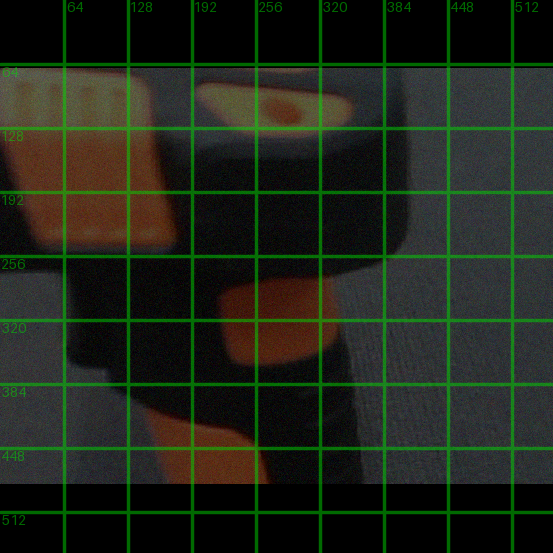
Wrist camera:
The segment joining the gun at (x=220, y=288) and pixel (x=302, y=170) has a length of 35 mm.
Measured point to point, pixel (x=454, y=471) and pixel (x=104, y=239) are 177 mm apart.
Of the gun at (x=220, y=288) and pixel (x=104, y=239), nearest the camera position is pixel (x=104, y=239).
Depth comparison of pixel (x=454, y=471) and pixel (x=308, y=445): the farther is pixel (x=454, y=471).
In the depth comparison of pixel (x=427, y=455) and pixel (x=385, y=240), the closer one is pixel (x=385, y=240).
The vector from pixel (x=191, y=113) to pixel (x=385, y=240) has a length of 39 mm.
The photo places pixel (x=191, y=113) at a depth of 134 mm.
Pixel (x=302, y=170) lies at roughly 136 mm from the camera.
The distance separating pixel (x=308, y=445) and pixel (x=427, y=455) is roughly 111 mm.
